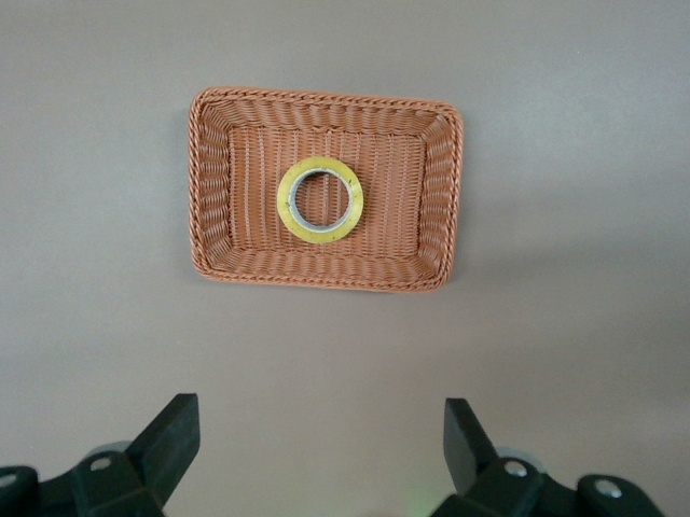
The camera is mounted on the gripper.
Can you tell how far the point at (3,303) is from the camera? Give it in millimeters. about 618 mm
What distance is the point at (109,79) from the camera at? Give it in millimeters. about 567 mm
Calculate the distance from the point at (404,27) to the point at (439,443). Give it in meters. about 0.621 m
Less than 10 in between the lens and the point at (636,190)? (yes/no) no
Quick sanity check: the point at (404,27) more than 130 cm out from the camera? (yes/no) no
